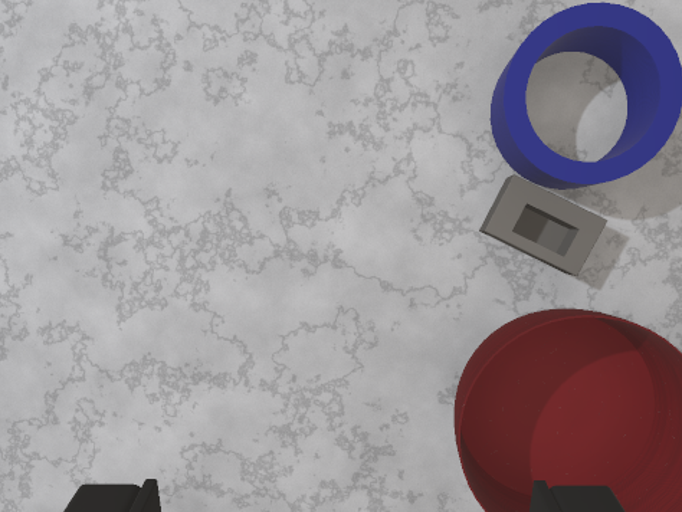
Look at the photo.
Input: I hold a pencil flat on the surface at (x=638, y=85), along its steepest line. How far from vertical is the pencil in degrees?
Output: 0°.
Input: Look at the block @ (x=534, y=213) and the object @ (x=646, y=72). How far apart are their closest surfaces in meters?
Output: 0.005 m.
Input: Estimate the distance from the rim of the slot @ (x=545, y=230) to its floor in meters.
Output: 0.022 m.
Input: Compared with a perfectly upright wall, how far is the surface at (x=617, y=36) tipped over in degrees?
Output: 1°.
